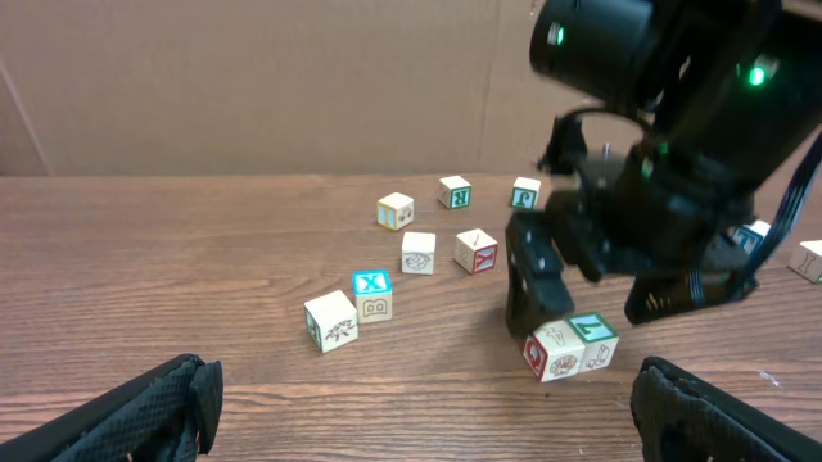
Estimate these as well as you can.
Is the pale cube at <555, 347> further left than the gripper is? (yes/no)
no

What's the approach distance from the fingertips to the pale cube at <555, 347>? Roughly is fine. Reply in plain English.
Ignoring sideways offset, the pale cube at <555, 347> is ahead of the fingertips along the approach axis by 15 cm.

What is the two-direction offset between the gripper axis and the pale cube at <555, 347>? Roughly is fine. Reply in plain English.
The alignment correction needed for the pale cube at <555, 347> in the end effector's frame is 10 cm to the right and 13 cm down.

